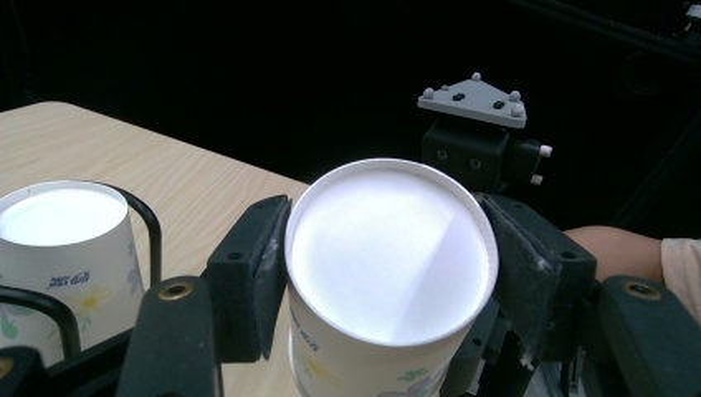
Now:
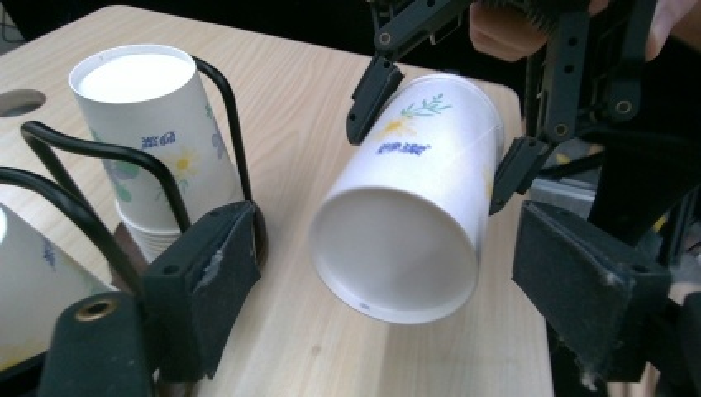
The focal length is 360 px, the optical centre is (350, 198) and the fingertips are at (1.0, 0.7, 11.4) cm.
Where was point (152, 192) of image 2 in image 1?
[46, 331]
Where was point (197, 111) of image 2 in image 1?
[120, 251]
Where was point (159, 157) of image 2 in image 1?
[64, 297]
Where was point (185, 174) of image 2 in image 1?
[90, 311]
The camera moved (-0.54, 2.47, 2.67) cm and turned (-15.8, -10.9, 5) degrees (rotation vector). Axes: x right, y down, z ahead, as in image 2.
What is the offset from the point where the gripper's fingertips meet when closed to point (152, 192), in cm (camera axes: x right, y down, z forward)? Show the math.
Same point in image 1: (46, 331)
Lens distortion: small
With the camera's turn undone = (46, 331) rotated by (15.8, 10.9, -5) degrees = (168, 236)
Disparity in y = 236 − 192 = 44 px
Pixels from centre = 236 − 198 = 38 px
Depth = (focal length × move down − pixels from centre × move ahead) / disparity = (360 × 2.47 − 38 × 2.67) / 44 = (889.2 − 101.46) / 44 = 787.74 / 44 = 17.9 cm
Right of the camera = (x − centre x) × depth / focal length = (152 − 350) × 17.9 / 360 = -9.8 cm
Down from the camera = (y − centre y) × depth / focal length = (192 − 198) × 17.9 / 360 = -0.3 cm
From the fingertips = (right, down, depth) − fingertips = (-9.8, -0.3, 17.9) − (1.0, 0.7, 11.4) = (-10.8, -1.0, 6.5) cm
Would closing now pinch that exact spot? no
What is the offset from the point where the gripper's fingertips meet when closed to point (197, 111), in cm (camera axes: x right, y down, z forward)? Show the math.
Same point in image 1: (120, 251)
Lens distortion: small
With the camera's turn undone = (120, 251) rotated by (15.8, 10.9, -5) degrees = (209, 166)
Disparity in y = 166 − 111 = 55 px
Pixels from centre = 166 − 198 = -32 px
Depth = (focal length × move down − pixels from centre × move ahead) / disparity = (360 × 2.47 − (-32) × 2.67) / 55 = (889.2 − (-85.44)) / 55 = 974.64 / 55 = 17.7 cm
Right of the camera = (x − centre x) × depth / focal length = (197 − 350) × 17.7 / 360 = -7.5 cm
Down from the camera = (y − centre y) × depth / focal length = (111 − 198) × 17.7 / 360 = -4.3 cm
From the fingertips = (right, down, depth) − fingertips = (-7.5, -4.3, 17.7) − (1.0, 0.7, 11.4) = (-8.5, -5.0, 6.3) cm
Would closing now pinch that exact spot? no
